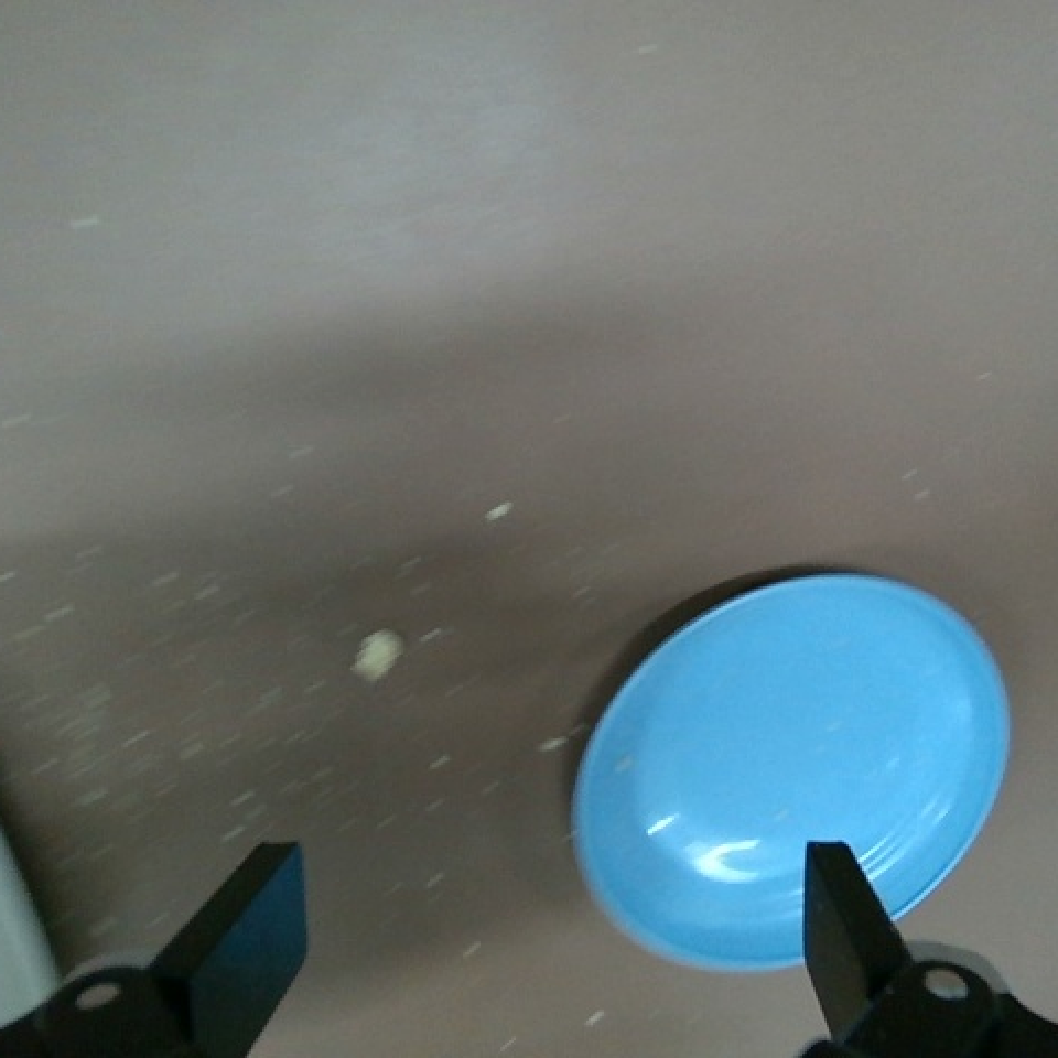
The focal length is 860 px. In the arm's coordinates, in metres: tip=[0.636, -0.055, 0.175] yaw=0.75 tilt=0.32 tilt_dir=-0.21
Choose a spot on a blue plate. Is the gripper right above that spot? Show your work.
Blue plate: at (827, 706)
Where the gripper would land: (493, 540)
Offset right in the image ≈ 0.142 m
Offset up in the image ≈ -0.090 m
Image right, in the arm's axes = (cos(yaw), sin(yaw)) = (cos(0.75), sin(0.75)) = (0.732, 0.682)
Image up, in the arm's axes = (-sin(yaw), cos(yaw)) = (-0.682, 0.732)
Move = offset right × image right + offset up × image up = 0.142 × (0.732, 0.682) + (-0.090) × (-0.682, 0.732) = (0.165, 0.031) m
New position = tip + move = (0.636, -0.055) + (0.165, 0.031) = (0.801, -0.024) m
Distance to move = √(0.165² + 0.031²) = 0.168 m
Lined up (within 0.02 m)? 0.168 ≥ 0.02, so no
